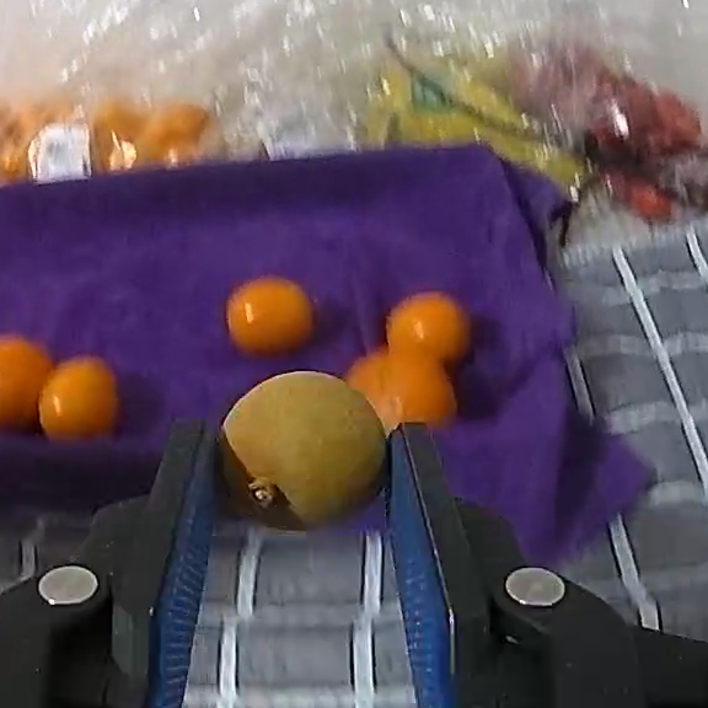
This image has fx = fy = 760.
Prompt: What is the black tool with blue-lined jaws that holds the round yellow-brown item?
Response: Gripper

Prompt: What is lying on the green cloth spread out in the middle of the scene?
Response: The cloth is purple, not green, and round orange fruits are lying on it.

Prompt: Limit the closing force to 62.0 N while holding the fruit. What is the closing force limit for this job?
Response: The closing force limit is 62.0 N.

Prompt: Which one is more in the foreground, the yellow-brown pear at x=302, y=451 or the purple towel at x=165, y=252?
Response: the yellow-brown pear

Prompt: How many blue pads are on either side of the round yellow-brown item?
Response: Two blue pads

